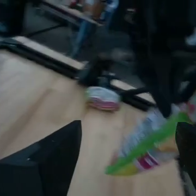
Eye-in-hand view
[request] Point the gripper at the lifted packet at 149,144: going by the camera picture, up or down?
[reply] In the camera picture, the jaws need to travel toward the lifted packet at 149,144 by going down.
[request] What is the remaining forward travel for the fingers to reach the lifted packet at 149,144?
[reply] The remaining forward travel before the fingers are even with the lifted packet at 149,144 is 8.0 cm.
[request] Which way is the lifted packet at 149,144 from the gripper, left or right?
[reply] Measured against the claw, the lifted packet at 149,144 lies right.
